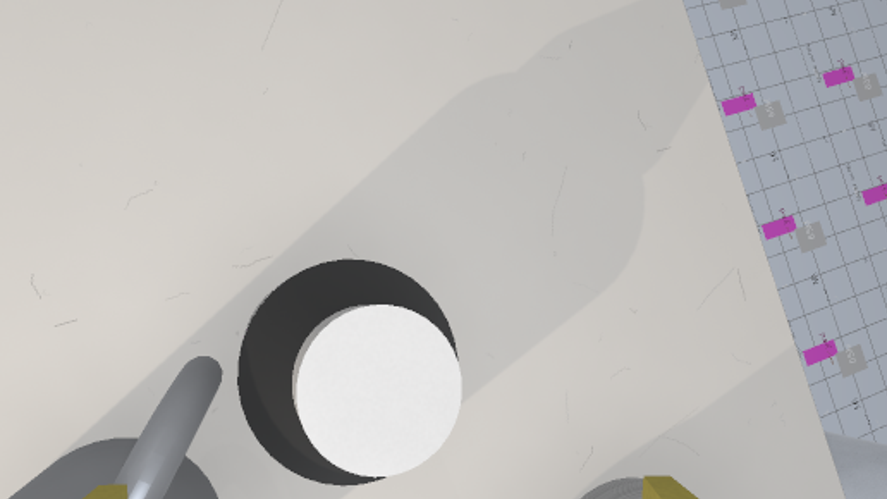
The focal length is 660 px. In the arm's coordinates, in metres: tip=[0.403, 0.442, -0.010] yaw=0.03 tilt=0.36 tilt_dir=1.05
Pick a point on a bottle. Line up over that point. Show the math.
Bottle: at (349, 374)
Spot straight below the gripper: (359, 454)
Error right in the picture ≈ -0.002 m
Error up in the picture ≈ 0.014 m
Picture right, in the arm's axes = (cos(yaw), sin(yaw)) = (cos(0.03), sin(0.03)) = (1.000, 0.030)
Picture up, in the arm's axes = (-sin(yaw), cos(yaw)) = (-0.030, 1.000)
Move = error right × picture right + error up × picture up = -0.002 × (1.000, 0.030) + 0.014 × (-0.030, 1.000) = (-0.002, 0.014) m
Goal = tip + move = (0.403, 0.442) + (-0.002, 0.014) = (0.401, 0.456) m
Length of the move = √((-0.002)² + 0.014²) = 0.014 m
Lined up before the move (within 0.02 m)? 0.014 < 0.02, so yes
